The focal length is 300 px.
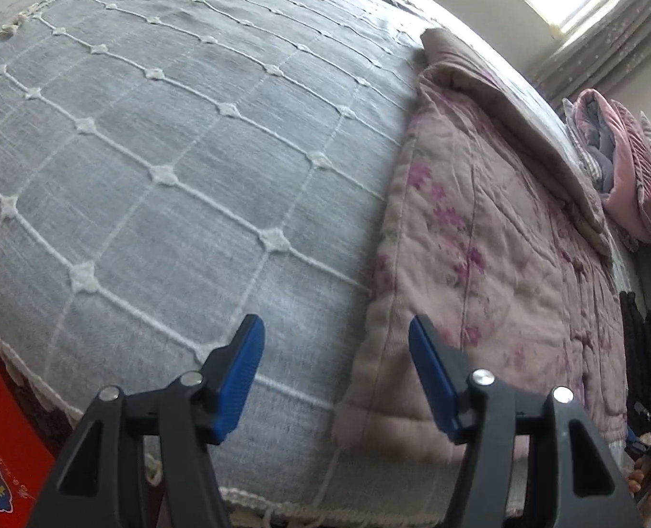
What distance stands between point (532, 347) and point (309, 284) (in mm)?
176

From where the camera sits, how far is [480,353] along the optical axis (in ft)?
0.496

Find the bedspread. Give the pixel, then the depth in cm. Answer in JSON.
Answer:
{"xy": [156, 148], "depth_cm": 14.0}

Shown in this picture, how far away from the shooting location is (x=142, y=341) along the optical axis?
107 mm

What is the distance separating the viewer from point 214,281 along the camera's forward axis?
0.132 m

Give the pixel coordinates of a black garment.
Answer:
(649, 344)

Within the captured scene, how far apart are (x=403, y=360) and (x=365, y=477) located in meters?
0.068

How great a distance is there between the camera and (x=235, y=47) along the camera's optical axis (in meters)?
0.199

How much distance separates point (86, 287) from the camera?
101mm

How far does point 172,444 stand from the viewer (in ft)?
0.172

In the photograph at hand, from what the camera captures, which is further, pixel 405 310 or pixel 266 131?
pixel 266 131

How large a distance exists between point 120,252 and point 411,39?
548mm

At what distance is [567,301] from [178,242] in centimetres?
35.4

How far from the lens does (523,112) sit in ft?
0.906

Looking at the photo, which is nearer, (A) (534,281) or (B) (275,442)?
(B) (275,442)

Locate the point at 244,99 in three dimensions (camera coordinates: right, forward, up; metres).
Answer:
(-0.058, 0.181, 0.116)

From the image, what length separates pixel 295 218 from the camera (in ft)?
0.538

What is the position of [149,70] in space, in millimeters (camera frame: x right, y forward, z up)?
(-132, 155, 141)

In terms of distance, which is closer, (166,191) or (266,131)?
(166,191)
